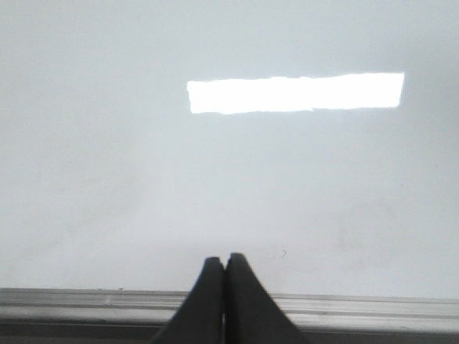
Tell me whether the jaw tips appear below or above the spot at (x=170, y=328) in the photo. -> The jaw tips appear above the spot at (x=170, y=328) in the photo.
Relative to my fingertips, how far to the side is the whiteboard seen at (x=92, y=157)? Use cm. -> Roughly 9.4 cm to the left for the whiteboard seen at (x=92, y=157).
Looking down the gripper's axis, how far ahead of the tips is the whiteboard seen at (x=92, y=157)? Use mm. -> 162 mm along the approach axis.
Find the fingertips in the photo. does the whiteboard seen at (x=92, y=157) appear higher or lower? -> The whiteboard seen at (x=92, y=157) is higher in the photo.
